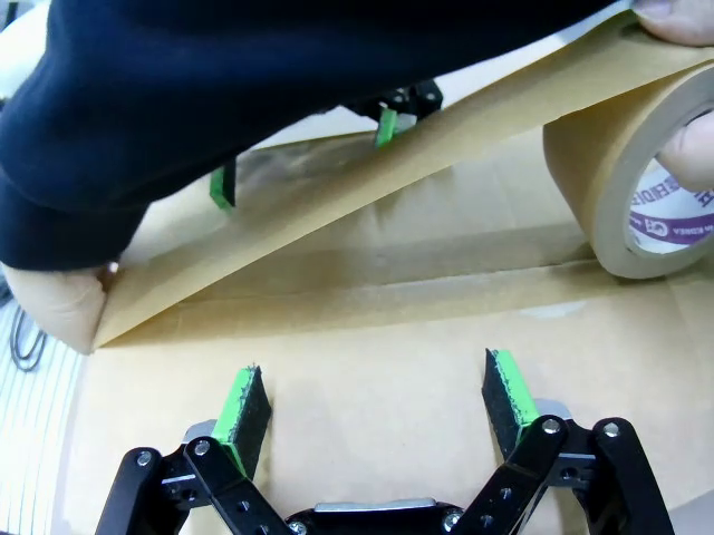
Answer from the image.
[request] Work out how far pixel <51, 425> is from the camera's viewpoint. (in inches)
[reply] Around 16.5 inches
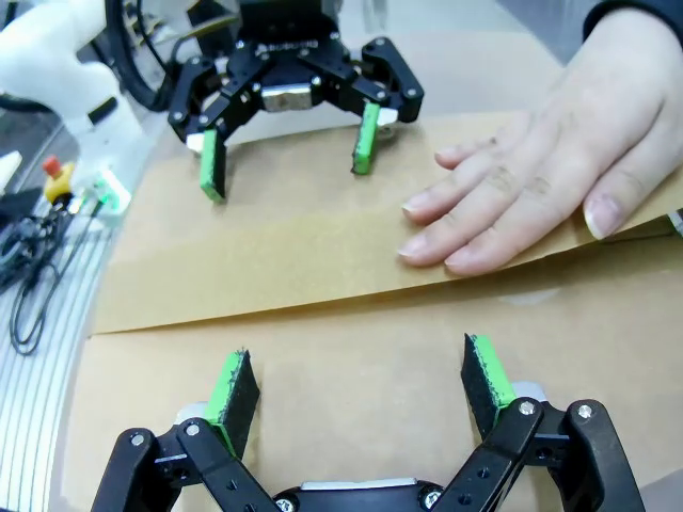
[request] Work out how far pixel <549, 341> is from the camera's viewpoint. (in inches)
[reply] Around 5.6 inches
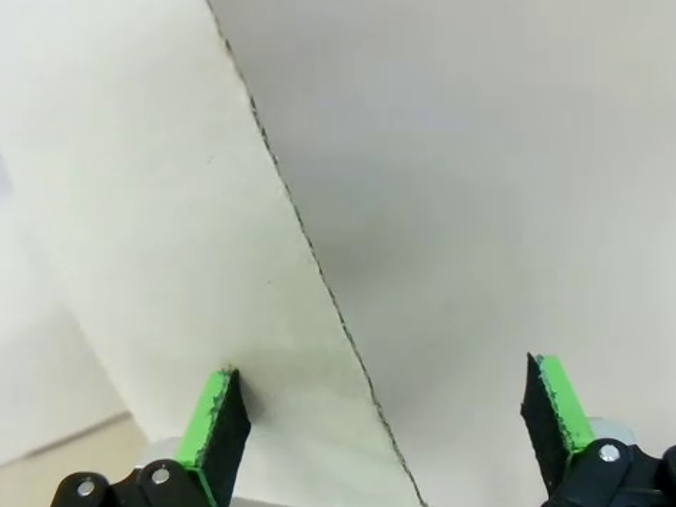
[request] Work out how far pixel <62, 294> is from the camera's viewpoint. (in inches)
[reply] Around 10.7 inches
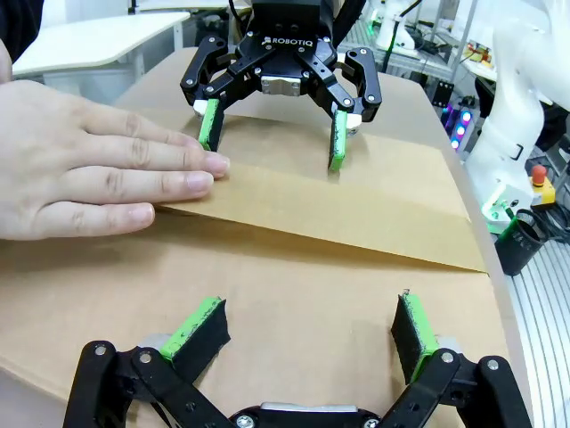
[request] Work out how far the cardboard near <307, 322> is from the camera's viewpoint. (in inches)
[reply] Around 5.8 inches
